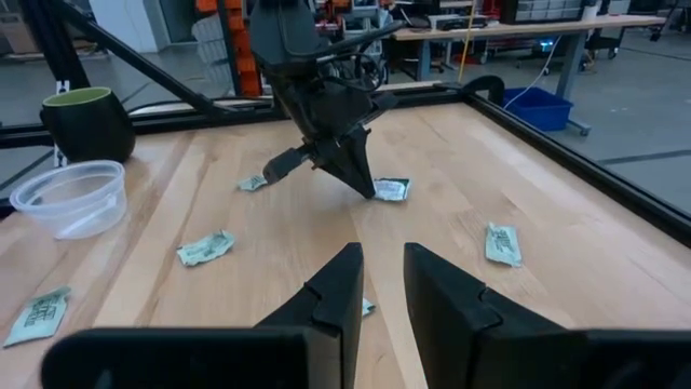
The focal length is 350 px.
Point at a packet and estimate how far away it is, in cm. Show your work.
Location: (502, 243)
Endpoints: (486, 244), (518, 244)
Apparent size = 518 - 486 = 32 px
Physical size ≈ 3.2 cm
Depth = focal length * physical size / apparent size = 350 * 3.2 / 32 = 35.0 cm
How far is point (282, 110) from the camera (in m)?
0.68
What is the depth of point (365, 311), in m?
0.28
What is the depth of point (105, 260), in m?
0.35
